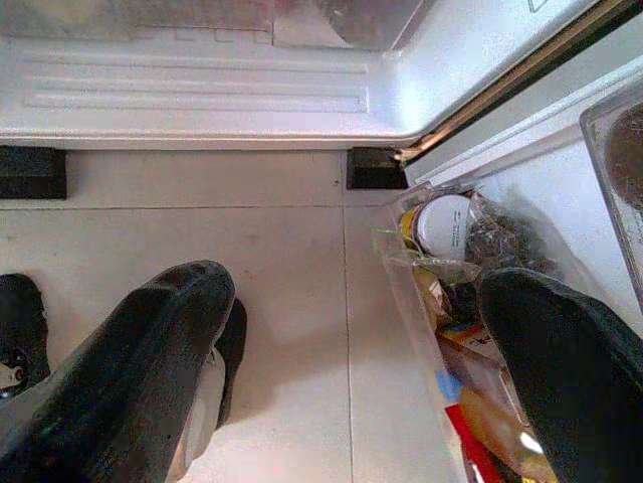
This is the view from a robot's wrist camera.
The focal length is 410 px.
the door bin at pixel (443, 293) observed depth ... 37 centimeters
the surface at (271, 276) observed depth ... 62 centimeters
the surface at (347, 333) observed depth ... 64 centimeters
